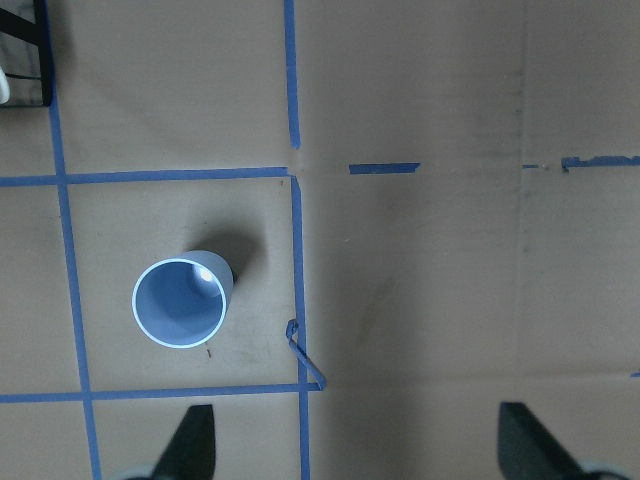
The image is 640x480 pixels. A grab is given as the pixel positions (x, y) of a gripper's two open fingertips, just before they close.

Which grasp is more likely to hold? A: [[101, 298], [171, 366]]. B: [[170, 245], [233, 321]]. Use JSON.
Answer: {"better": "B", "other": "misses"}

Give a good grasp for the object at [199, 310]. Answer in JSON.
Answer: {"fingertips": [[150, 261], [224, 327]]}

